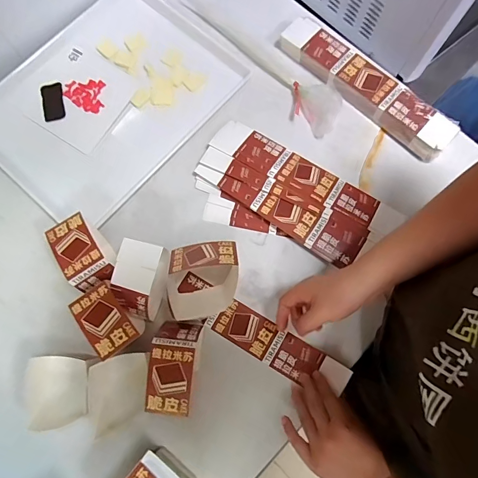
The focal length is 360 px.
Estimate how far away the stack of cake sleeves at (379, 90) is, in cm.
64.3
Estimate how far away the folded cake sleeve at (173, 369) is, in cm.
51.9
